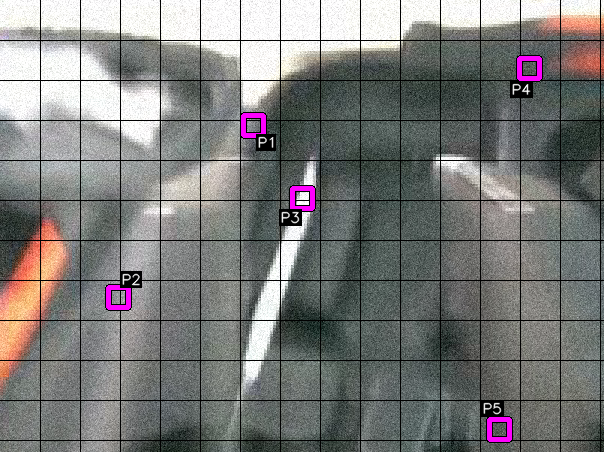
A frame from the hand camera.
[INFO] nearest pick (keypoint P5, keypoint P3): Keypoint P5
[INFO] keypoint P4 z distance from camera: 0.238 metres
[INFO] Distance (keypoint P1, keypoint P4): 0.082 metres
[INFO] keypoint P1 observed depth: 0.224 metres
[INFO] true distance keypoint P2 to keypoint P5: 0.035 metres
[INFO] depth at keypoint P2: 0.069 metres
